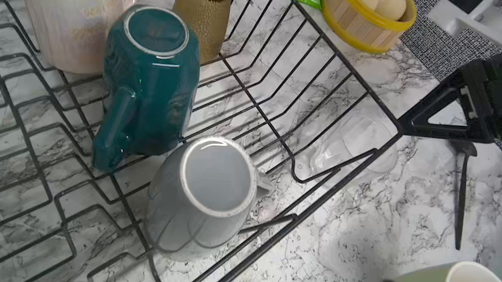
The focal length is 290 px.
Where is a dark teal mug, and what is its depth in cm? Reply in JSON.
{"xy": [153, 51], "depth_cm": 20.1}
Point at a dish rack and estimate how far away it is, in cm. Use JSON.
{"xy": [273, 76], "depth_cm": 41.5}
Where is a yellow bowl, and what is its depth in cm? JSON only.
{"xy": [362, 27], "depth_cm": 48.3}
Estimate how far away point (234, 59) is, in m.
0.404
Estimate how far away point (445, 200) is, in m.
0.414
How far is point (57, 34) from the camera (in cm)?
25.6
